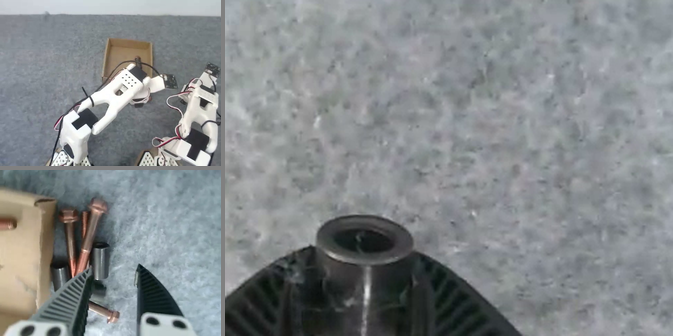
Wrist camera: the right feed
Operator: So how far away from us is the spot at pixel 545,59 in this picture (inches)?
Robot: 5.3 inches
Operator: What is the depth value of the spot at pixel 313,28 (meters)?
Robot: 0.132 meters
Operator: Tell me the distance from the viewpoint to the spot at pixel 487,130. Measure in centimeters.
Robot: 13.7 centimeters
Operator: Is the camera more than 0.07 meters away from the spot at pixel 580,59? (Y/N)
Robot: Y
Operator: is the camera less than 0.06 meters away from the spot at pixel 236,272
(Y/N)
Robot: N
